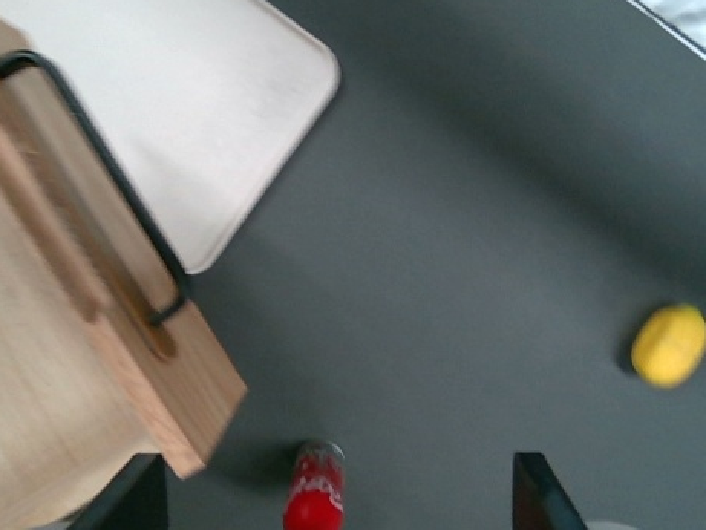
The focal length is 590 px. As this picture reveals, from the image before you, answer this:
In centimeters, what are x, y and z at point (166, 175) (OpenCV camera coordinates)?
(-18.5, -8.9, 58.9)

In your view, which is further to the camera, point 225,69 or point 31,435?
point 225,69

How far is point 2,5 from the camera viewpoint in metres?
0.57

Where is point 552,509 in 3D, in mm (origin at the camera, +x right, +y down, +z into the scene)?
(37, 46, 109)

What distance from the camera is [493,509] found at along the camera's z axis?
2.088 ft

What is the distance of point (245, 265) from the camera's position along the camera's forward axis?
1.976 feet

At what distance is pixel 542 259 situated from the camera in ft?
1.98

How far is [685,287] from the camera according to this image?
0.61m

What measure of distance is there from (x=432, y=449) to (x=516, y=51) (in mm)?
419

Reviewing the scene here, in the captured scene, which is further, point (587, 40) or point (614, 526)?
point (614, 526)

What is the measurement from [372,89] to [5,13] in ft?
1.18

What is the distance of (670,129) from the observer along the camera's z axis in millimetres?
590

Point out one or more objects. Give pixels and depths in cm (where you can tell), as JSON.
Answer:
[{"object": "small red bottle", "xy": [311, 506], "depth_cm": 50.5}, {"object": "handle", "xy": [117, 175]}]

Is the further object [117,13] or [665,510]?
[665,510]

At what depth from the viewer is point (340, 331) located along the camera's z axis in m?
0.61

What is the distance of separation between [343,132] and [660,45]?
0.33 metres

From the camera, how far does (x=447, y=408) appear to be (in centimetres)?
62.2

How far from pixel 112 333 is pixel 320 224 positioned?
1.151ft
